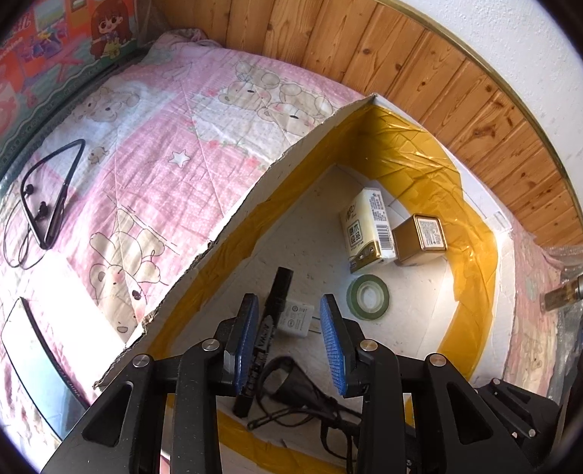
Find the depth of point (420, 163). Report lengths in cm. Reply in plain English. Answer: The depth of point (420, 163) is 21.8 cm.
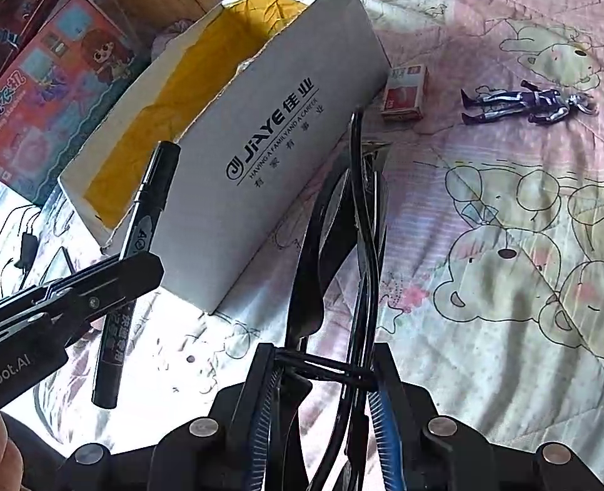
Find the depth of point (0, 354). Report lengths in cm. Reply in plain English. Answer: The depth of point (0, 354) is 9.0 cm.
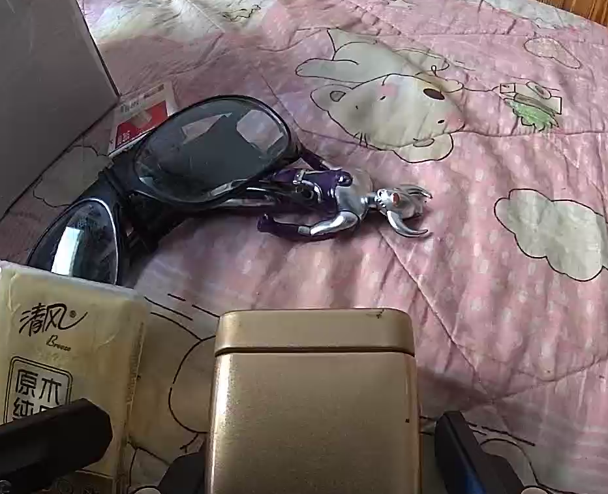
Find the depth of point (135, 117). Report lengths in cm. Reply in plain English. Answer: The depth of point (135, 117) is 19.0 cm.
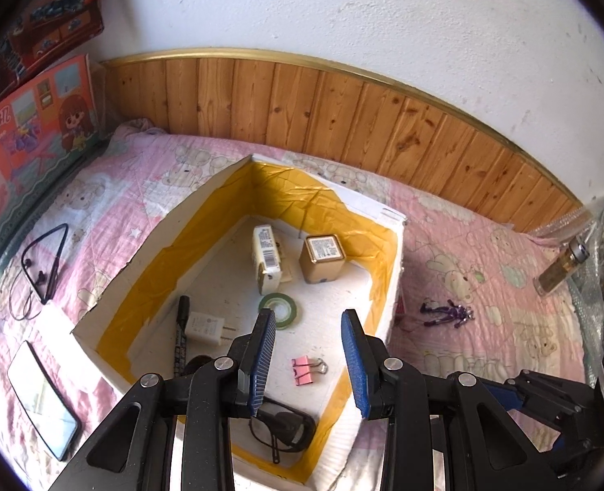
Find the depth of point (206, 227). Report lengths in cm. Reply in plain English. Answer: The depth of point (206, 227) is 30.3 cm.
